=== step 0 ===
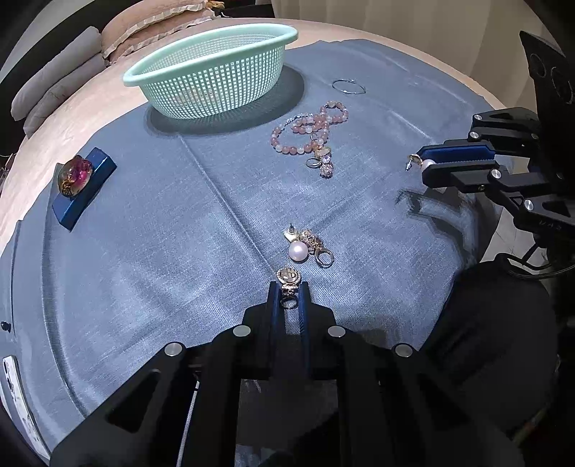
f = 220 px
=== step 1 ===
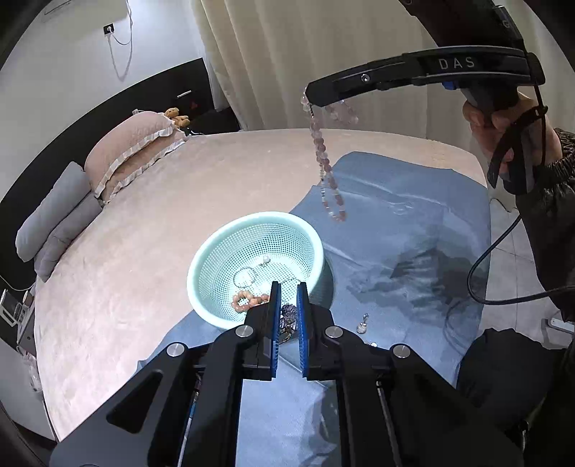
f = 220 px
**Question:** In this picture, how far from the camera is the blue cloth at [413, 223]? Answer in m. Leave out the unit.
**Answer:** 0.374

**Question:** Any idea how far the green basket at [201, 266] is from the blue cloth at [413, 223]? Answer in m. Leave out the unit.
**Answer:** 0.386

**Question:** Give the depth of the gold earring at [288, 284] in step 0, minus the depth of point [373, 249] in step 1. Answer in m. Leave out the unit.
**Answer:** -0.239

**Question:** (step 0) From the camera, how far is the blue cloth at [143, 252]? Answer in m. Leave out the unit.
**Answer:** 0.133

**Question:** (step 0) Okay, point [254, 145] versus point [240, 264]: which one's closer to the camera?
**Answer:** point [240, 264]

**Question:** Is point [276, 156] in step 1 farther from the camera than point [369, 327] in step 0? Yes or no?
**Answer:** yes

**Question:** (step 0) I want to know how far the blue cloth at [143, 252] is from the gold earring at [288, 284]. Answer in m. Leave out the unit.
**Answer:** 0.104

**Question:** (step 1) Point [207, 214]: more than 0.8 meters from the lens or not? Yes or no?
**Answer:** no

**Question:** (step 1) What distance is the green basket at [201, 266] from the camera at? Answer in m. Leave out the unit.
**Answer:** 0.335

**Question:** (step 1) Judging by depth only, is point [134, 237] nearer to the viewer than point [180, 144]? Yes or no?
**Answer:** yes

